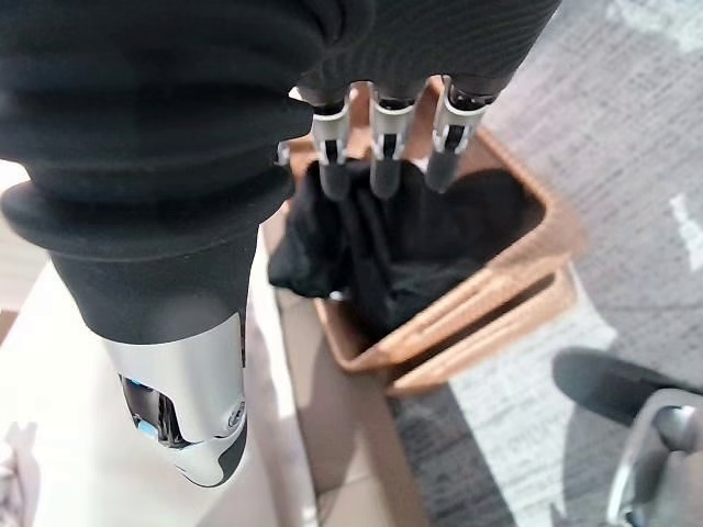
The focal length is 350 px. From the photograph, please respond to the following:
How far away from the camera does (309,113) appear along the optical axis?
70mm

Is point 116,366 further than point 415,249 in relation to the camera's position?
No

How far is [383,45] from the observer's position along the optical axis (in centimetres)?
8.5

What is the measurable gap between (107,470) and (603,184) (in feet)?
2.30

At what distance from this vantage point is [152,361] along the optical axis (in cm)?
6.9

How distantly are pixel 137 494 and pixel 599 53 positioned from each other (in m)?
0.85

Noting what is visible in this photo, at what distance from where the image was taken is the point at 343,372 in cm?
42.2

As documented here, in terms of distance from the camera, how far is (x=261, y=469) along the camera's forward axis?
0.36 meters

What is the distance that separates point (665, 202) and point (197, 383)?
24.16 inches

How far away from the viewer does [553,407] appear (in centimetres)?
47.4

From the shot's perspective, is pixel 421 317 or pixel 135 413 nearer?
pixel 135 413

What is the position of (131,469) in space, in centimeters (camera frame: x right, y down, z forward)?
(-19.1, 17.5, 32.3)

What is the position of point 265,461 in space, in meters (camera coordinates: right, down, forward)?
(-0.075, 0.191, 0.368)

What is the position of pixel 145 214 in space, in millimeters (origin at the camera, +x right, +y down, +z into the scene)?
(-30, -10, 54)

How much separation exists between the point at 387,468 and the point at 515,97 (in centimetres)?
63.8

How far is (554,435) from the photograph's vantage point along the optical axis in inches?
18.40

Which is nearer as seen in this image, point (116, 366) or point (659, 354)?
point (116, 366)

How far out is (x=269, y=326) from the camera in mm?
471

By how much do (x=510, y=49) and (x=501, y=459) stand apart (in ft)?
1.79

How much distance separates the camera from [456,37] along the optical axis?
0.09 metres

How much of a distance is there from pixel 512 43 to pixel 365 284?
13.18 inches
